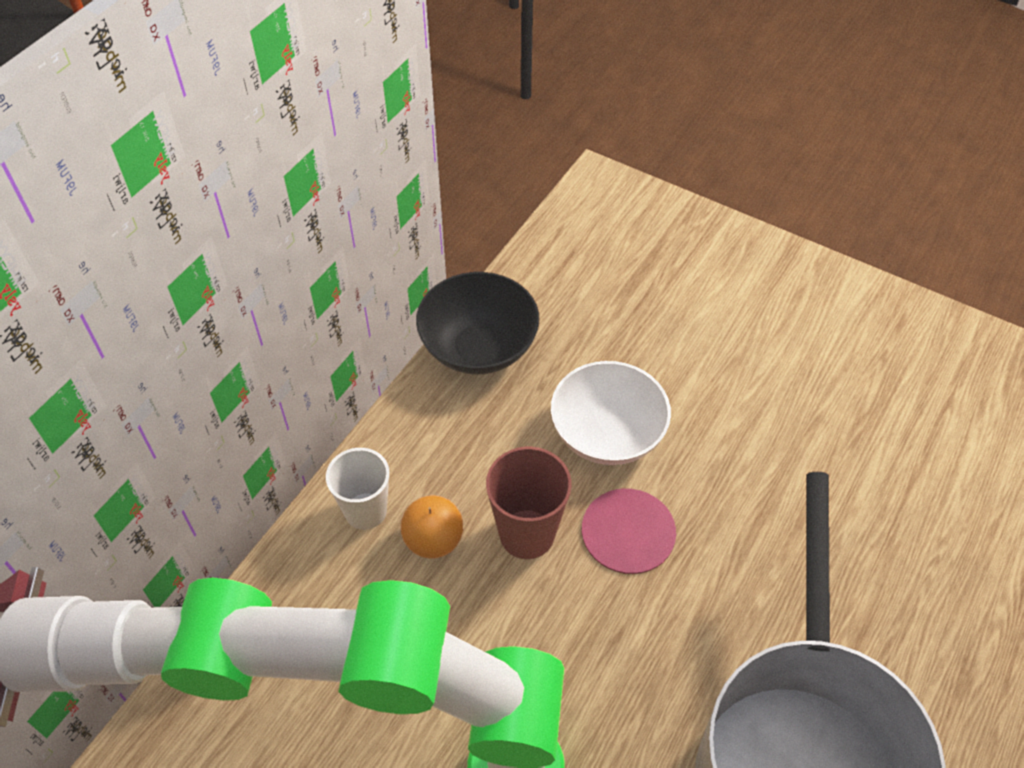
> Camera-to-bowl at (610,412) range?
approx. 124.9 cm
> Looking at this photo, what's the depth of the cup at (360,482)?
approx. 117.0 cm
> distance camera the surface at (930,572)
approx. 113.5 cm
